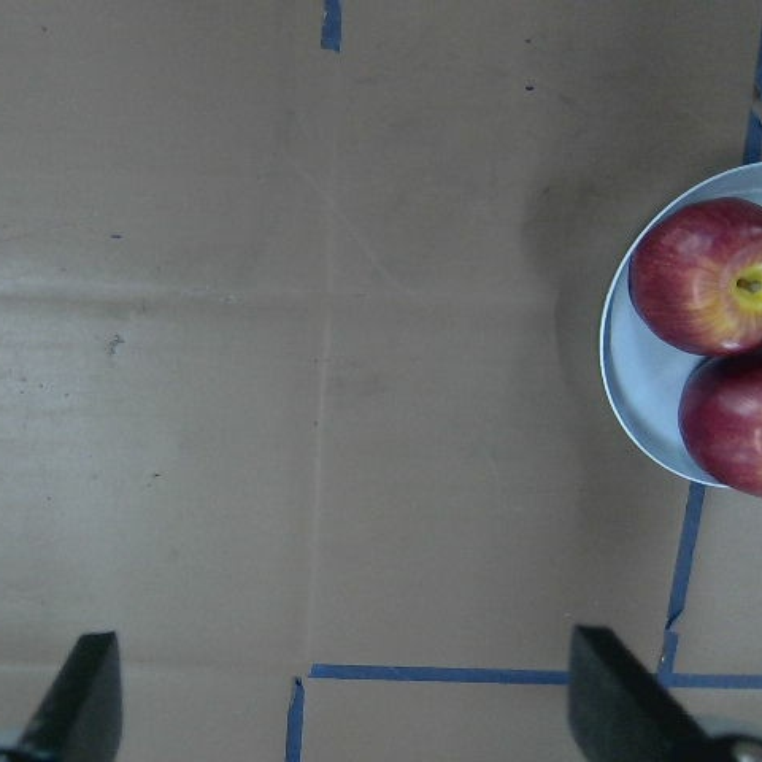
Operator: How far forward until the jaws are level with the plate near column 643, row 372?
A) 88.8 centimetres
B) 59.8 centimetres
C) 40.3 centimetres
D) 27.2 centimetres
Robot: D
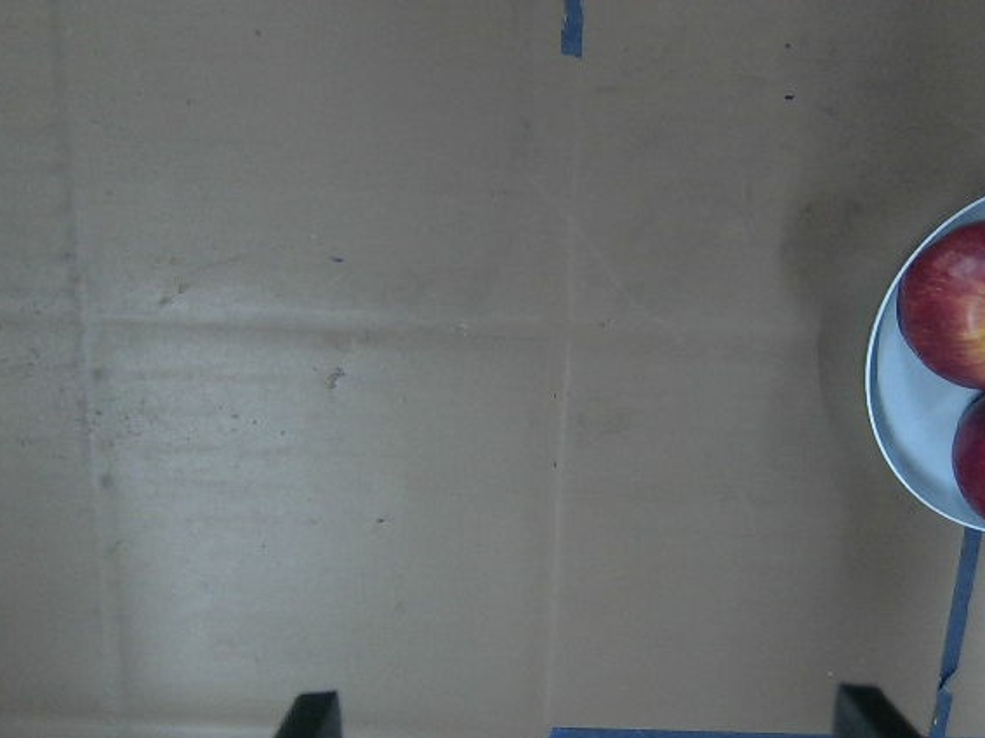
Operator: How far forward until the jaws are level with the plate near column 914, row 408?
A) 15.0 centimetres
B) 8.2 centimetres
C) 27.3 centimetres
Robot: C
